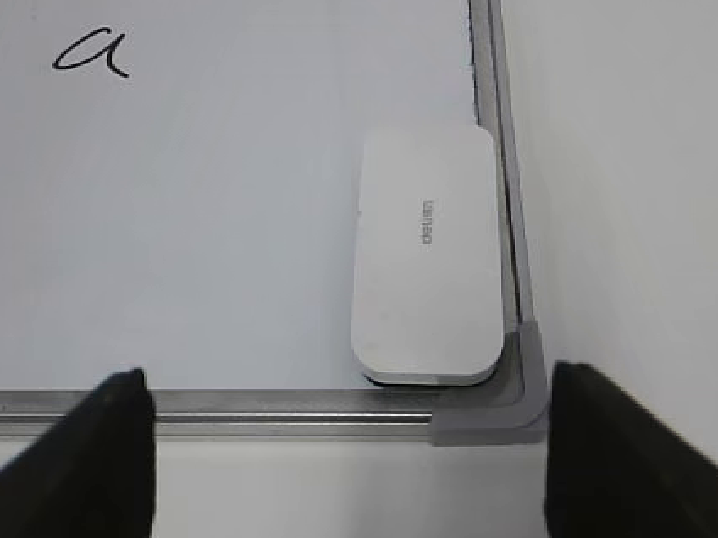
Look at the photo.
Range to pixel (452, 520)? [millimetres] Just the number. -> 320
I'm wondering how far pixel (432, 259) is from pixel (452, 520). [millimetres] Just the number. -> 102
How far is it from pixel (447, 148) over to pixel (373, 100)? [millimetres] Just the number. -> 78
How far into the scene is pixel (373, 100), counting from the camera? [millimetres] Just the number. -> 440
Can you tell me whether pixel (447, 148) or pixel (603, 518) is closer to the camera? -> pixel (603, 518)
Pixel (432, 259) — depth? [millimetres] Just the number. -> 343
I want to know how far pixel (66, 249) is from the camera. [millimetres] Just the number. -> 402
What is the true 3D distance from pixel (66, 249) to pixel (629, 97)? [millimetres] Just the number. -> 294
